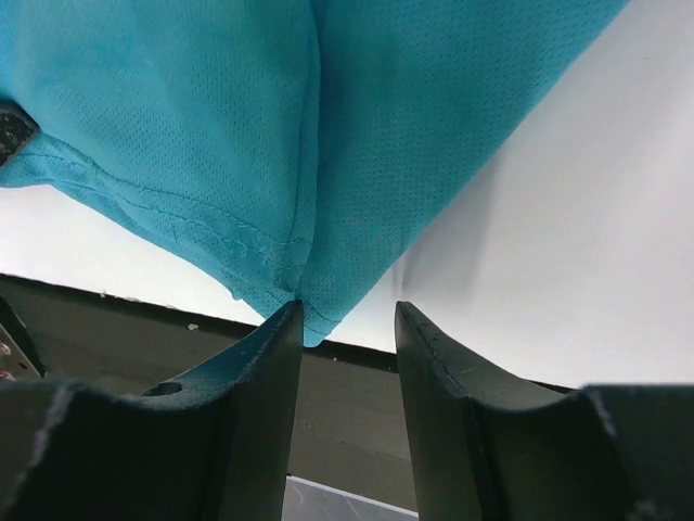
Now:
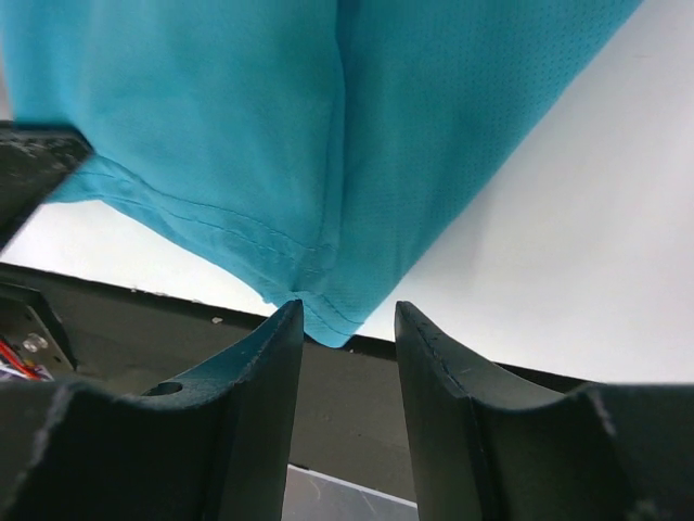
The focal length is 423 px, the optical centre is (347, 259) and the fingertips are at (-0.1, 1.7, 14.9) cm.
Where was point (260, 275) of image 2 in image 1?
[227, 270]
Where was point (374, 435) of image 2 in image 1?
[358, 443]
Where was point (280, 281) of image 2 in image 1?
[248, 277]
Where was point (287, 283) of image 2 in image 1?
[256, 279]
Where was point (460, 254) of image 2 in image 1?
[455, 259]
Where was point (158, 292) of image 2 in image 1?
[130, 297]
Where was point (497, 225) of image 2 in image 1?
[494, 229]
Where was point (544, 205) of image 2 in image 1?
[544, 210]
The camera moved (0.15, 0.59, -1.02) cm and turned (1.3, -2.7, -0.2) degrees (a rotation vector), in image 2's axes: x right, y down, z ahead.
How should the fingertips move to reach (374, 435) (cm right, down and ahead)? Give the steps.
Same point in image 1: (358, 443)
Lens distortion: small
Without the rotation = (358, 443) rotated by (-1.3, 2.7, 0.2) degrees = (378, 455)
Shift in y = 455 - 435 = 20 px
Pixels from centre = 455 - 259 = 196 px
Depth = (focal length × move down - pixels from centre × move ahead) / shift = (423 × 0.59 - 196 × (-1.02)) / 20 = (249.57 - (-199.92)) / 20 = 449.49 / 20 = 22.5 cm
Right of the camera = (x - centre x) × depth / focal length = (374 - 347) × 22.5 / 423 = 1.4 cm
Down from the camera = (y - centre y) × depth / focal length = (435 - 259) × 22.5 / 423 = 9.4 cm
From the fingertips = (right, down, depth) - fingertips = (1.4, 9.4, 22.5) - (-0.1, 1.7, 14.9) = (1.5, 7.7, 7.6) cm
If I closed now, would that point be between the fingertips? no
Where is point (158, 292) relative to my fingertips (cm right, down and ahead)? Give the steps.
Same point in image 1: (130, 297)
Lens distortion: small
Without the rotation = (130, 297) rotated by (-1.3, 2.7, 0.2) degrees = (154, 305)
Shift in y = 305 - 292 = 13 px
Pixels from centre = 305 - 259 = 46 px
Depth = (focal length × move down - pixels from centre × move ahead) / shift = (423 × 0.59 - 46 × (-1.02)) / 13 = (249.57 - (-46.92)) / 13 = 296.49 / 13 = 22.8 cm
Right of the camera = (x - centre x) × depth / focal length = (158 - 347) × 22.8 / 423 = -10.2 cm
Down from the camera = (y - centre y) × depth / focal length = (292 - 259) × 22.8 / 423 = 1.8 cm
From the fingertips = (right, down, depth) - fingertips = (-10.2, 1.8, 22.8) - (-0.1, 1.7, 14.9) = (-10.1, 0.1, 7.9) cm
If I closed now, would that point be between the fingertips? no
